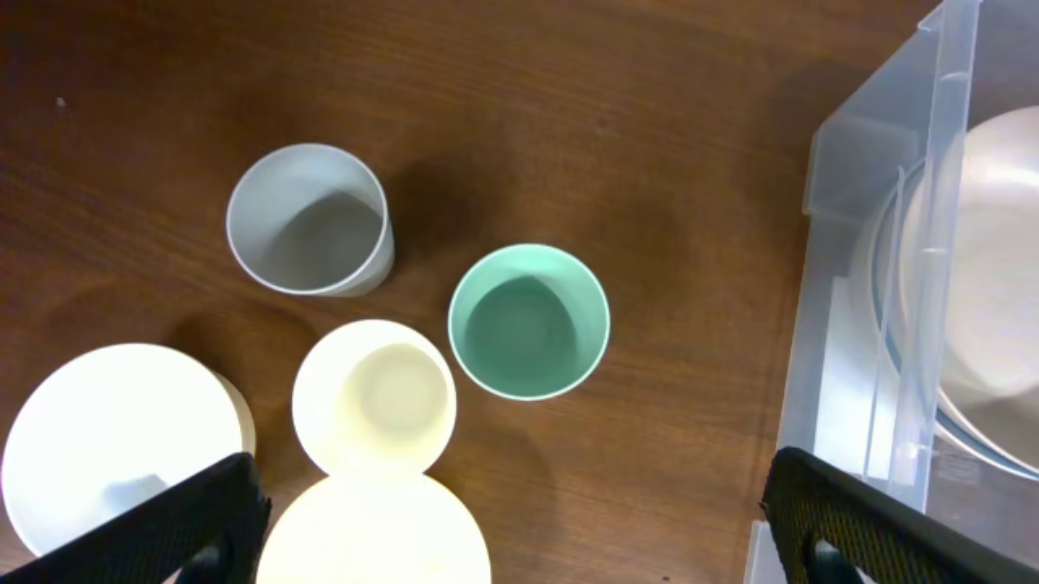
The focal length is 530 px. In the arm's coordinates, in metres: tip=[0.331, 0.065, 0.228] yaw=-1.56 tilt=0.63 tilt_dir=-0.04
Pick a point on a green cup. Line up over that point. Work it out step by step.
Green cup: pixel (528, 317)
Going straight down, the gripper lands at: (502, 413)
Gap right in the picture ≈ 0.015 m
Gap up in the picture ≈ 0.060 m
Picture right, in the arm's axes = (cos(yaw), sin(yaw)) = (cos(-1.56), sin(-1.56)) = (0.011, -1.000)
Picture up, in the arm's axes = (-sin(yaw), cos(yaw)) = (1.000, 0.011)
Move = gap right * picture right + gap up * picture up = 0.015 * (0.011, -1.000) + 0.060 * (1.000, 0.011) = (0.060, -0.014) m
Goal = tip + move = (0.331, 0.065) + (0.060, -0.014) = (0.391, 0.051) m
Length of the move = sqrt(0.060^2 + (-0.014)^2) = 0.062 m
Lined up to begin with (within 0.02 m)? 0.062 >= 0.02, so no
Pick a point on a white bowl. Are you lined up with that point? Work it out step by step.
White bowl: pixel (132, 419)
Going straight down, the gripper lands at: (502, 413)
Gap right in the picture ≈ -0.224 m
Gap up in the picture ≈ -0.007 m
Picture right, in the arm's axes = (cos(yaw), sin(yaw)) = (cos(-1.56), sin(-1.56)) = (0.011, -1.000)
Picture up, in the arm's axes = (-sin(yaw), cos(yaw)) = (1.000, 0.011)
Move = gap right * picture right + gap up * picture up = -0.224 * (0.011, -1.000) + (-0.007) * (1.000, 0.011) = (-0.009, 0.224) m
Goal = tip + move = (0.331, 0.065) + (-0.009, 0.224) = (0.322, 0.289) m
Length of the move = sqrt((-0.009)^2 + 0.224^2) = 0.224 m
Lined up (within 0.02 m)? 0.224 >= 0.02, so no
